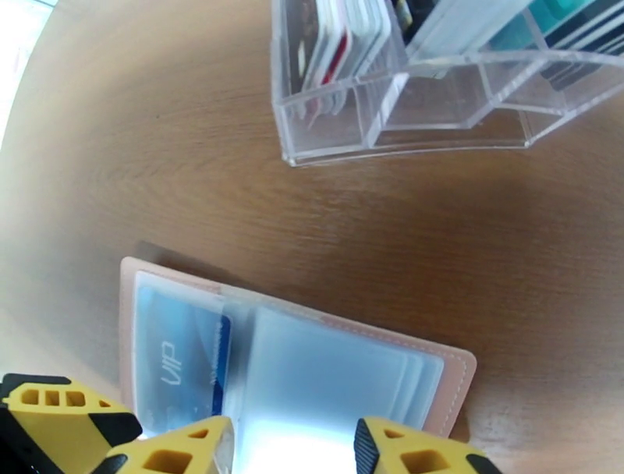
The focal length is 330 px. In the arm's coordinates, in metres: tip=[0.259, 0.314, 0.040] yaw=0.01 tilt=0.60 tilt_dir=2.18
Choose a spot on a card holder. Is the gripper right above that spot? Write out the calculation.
Card holder: pixel (304, 371)
Going straight down, the gripper lands at: (341, 388)
Offset right in the picture ≈ -0.015 m
Offset up in the picture ≈ 0.006 m
Picture right, in the arm's axes = (cos(yaw), sin(yaw)) = (cos(0.01), sin(0.01)) = (1.000, 0.010)
Picture up, in the arm's axes = (-sin(yaw), cos(yaw)) = (-0.010, 1.000)
Move = offset right × picture right + offset up × picture up = -0.015 × (1.000, 0.010) + 0.006 × (-0.010, 1.000) = (-0.015, 0.006) m
New position = tip + move = (0.259, 0.314) + (-0.015, 0.006) = (0.244, 0.320) m
Length of the move = √((-0.015)² + 0.006²) = 0.016 m
Lined up (within 0.02 m)? 0.016 < 0.02, so yes
